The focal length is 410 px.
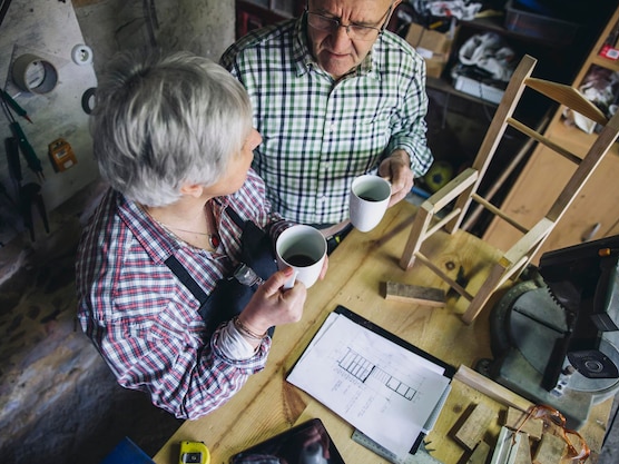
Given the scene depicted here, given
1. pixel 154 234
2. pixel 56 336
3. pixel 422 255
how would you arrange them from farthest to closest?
pixel 56 336 > pixel 422 255 > pixel 154 234

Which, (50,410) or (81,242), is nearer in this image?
(81,242)

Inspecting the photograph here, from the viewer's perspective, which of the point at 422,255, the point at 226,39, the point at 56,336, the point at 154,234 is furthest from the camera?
the point at 226,39

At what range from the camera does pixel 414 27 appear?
2742 mm

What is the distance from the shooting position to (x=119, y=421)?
7.34 feet

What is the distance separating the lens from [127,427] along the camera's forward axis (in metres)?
2.22

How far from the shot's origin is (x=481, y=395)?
1224 mm

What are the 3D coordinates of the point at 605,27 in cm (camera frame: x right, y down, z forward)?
(147, -102, 207)

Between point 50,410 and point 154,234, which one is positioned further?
point 50,410

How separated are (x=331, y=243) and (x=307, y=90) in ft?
2.32

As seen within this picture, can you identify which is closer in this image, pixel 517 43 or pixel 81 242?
pixel 81 242

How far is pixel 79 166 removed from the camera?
1839mm

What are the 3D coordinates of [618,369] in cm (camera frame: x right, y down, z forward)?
(77, 34, 104)

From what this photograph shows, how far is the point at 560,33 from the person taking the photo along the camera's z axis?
2.46 m

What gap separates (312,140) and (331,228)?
45cm

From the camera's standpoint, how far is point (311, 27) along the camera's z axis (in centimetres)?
135

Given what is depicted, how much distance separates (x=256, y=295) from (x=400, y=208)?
0.91m

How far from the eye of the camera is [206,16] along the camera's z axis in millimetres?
2283

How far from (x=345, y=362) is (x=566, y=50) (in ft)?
8.03

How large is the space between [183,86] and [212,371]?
2.28 ft

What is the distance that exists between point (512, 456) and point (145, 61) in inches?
52.5

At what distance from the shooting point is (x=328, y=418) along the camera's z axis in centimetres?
116

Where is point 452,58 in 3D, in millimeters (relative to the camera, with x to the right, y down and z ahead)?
(1006, -1223, 2916)
